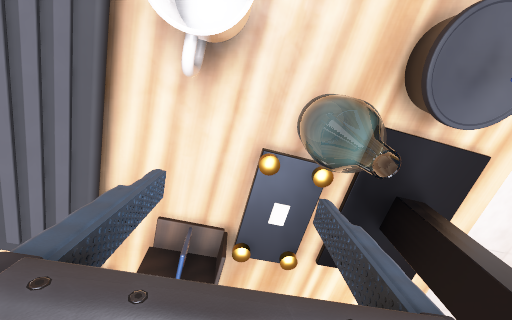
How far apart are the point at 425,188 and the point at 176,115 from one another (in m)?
0.367

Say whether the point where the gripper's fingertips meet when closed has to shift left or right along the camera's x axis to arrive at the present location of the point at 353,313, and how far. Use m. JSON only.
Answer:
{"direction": "right", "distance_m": 0.040}

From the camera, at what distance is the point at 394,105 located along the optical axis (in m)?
0.321

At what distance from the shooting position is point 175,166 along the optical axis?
0.333 meters

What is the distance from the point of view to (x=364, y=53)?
0.969ft

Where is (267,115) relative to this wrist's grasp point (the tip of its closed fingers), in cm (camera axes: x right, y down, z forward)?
(2.7, -9.0, 11.0)

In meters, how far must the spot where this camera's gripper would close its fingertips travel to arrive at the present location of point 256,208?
0.152

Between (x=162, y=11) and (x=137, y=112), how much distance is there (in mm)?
151

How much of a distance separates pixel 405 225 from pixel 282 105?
0.761ft

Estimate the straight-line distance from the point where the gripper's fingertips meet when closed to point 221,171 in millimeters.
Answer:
141

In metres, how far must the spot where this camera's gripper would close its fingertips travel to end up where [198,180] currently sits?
0.154

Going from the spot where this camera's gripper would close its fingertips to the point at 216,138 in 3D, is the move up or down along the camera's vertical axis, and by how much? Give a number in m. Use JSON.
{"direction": "up", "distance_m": 0.061}

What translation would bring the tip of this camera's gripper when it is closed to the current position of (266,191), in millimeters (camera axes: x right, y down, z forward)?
(26, 12, 137)

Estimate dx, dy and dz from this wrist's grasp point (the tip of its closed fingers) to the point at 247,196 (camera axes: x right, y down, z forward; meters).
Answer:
(-0.001, 0.022, 0.152)

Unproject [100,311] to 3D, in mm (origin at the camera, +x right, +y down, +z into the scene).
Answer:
(-36, 35, 56)

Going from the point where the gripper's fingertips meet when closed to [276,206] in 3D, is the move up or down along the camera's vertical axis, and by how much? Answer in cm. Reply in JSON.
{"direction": "down", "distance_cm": 3.5}

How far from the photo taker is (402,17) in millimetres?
284

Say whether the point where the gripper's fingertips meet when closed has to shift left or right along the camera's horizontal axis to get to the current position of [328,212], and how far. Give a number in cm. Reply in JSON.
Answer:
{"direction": "right", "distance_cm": 6.6}

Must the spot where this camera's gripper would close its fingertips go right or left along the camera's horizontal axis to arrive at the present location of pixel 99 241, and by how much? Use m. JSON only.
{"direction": "left", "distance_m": 0.059}

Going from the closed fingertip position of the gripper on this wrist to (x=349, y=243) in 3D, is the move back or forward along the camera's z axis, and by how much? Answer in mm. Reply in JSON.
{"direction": "back", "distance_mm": 60}
